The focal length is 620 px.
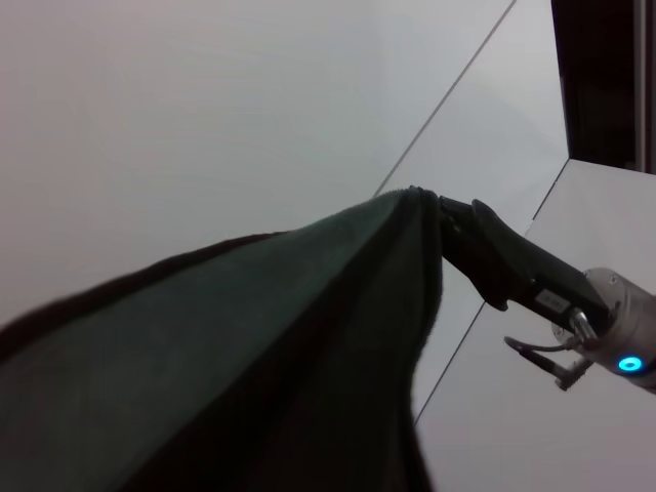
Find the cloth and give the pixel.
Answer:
(255, 347)

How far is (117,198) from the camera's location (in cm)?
49.3

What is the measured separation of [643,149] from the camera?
272.0 cm

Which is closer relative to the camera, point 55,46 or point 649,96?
point 55,46

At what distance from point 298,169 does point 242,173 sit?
0.234 ft

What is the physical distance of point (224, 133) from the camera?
55.1 centimetres

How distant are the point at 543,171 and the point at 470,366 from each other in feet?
1.225

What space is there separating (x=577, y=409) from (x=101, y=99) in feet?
2.454

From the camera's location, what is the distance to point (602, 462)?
839 millimetres

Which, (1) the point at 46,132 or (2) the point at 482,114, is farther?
(2) the point at 482,114

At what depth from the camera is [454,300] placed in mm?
937

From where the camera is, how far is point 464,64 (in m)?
0.802

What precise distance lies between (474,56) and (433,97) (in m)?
0.101

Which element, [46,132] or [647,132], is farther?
[647,132]

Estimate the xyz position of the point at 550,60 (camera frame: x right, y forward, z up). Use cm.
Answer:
(36.6, 100.6, 30.1)

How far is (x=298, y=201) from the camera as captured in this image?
2.092 ft

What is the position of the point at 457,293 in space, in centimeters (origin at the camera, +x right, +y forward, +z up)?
(20.5, 93.9, -6.7)

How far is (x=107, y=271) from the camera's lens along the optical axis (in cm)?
50.2
